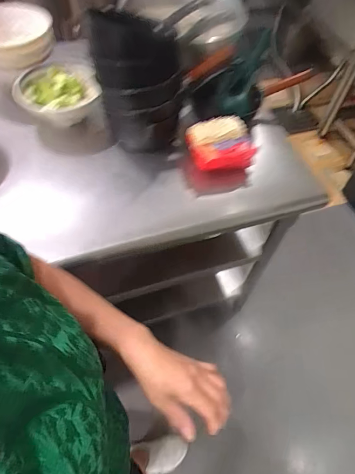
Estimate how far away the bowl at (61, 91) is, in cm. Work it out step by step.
Opposite edges: (11, 93), (101, 93)
True span: about 24.2 cm
Span in the image = 101 - 11 = 90 px
Focal length: about 320 px
Depth = focal length * true span / span in the image = 320 * 24.2 / 90 = 86.0 cm
